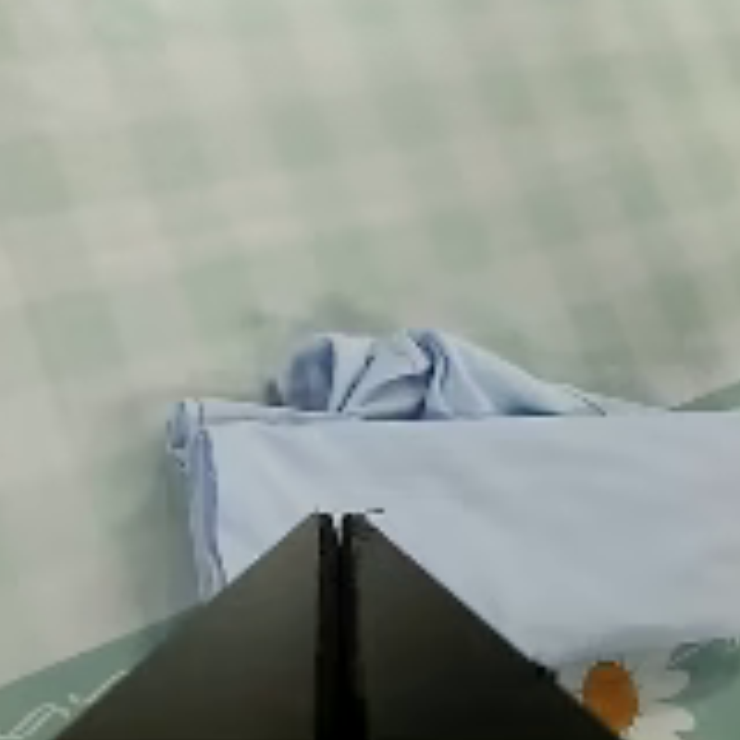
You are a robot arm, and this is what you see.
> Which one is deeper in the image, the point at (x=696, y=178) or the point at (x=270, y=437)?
The point at (x=696, y=178)
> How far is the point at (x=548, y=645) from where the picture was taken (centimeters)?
Approx. 54.4 cm
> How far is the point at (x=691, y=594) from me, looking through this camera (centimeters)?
Approx. 57.9 cm
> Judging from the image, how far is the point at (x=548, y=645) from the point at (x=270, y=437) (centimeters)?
Approx. 17.4 cm
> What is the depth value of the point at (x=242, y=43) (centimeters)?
Approx. 59.4 cm
